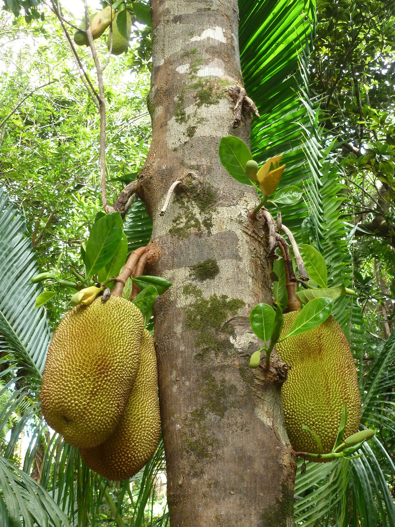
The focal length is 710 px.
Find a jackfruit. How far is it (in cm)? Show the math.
Location: (132, 425)
Opposite edges: (112, 479), (151, 337)
Apparent size = sqrt((151 - 112)^2 + (479 - 337)^2) = 147 px
True size: about 33.3 cm
Depth = focal length * true size / apparent size = 710 * 33.3 / 147 = 160.8 cm
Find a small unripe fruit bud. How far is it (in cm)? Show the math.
Location: (359, 437)
Opposite edges: (345, 442), (374, 431)
Apparent size = sqrt((374 - 345)^2 + (442 - 431)^2) = 31 px
True size: about 6.4 cm
Depth = focal length * true size / apparent size = 710 * 6.4 / 31 = 146.6 cm
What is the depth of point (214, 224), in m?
1.683
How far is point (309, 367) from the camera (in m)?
1.707
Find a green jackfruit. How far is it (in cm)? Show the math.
Location: (91, 370)
Opposite edges: (69, 444), (115, 296)
Apparent size = sqrt((115 - 69)^2 + (444 - 296)^2) = 155 px
True size: about 34.0 cm
Depth = focal length * true size / apparent size = 710 * 34.0 / 155 = 155.7 cm
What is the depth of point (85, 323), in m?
1.627
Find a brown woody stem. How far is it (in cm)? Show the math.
Location: (288, 282)
Opposite edges: (281, 236), (295, 310)
Apparent size = sqrt((295 - 281)^2 + (310 - 236)^2) = 75 px
True size: about 19.3 cm
Depth = focal length * true size / apparent size = 710 * 19.3 / 75 = 182.7 cm
